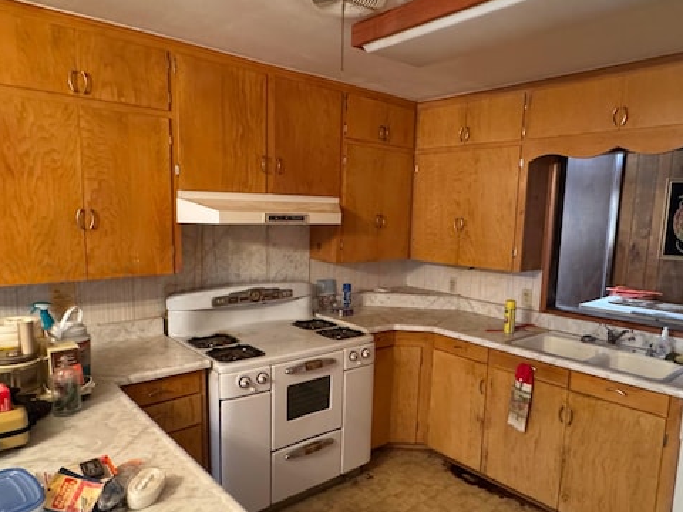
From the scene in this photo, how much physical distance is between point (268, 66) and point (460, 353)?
2068 millimetres

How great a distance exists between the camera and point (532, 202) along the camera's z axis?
3054 mm

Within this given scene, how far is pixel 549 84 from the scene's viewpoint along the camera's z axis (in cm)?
283

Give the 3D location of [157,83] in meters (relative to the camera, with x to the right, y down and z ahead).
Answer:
(-0.89, -0.83, 2.39)

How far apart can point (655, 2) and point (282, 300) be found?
2.45 meters

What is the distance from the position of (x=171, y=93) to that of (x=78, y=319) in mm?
1174

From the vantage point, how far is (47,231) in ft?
7.06

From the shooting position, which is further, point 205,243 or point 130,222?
point 205,243

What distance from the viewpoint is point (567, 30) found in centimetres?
210

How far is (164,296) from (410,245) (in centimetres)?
181

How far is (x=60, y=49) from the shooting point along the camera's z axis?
2133mm

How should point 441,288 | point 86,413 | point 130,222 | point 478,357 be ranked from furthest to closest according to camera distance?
point 441,288 > point 478,357 > point 130,222 > point 86,413

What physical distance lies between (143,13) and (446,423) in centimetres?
281

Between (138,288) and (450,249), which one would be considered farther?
(450,249)

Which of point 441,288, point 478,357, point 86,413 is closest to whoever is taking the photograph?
point 86,413

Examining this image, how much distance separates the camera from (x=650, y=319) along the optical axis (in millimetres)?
2721

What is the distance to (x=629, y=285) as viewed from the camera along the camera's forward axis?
9.53ft

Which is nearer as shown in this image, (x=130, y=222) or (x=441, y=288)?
(x=130, y=222)

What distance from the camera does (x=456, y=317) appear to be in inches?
133

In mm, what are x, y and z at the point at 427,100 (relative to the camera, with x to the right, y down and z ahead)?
(629, -1124, 3521)

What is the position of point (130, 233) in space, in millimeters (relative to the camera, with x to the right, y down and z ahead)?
(-1027, -103, 2368)

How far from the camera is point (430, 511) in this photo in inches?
103

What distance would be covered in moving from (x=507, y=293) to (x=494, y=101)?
1.31 metres
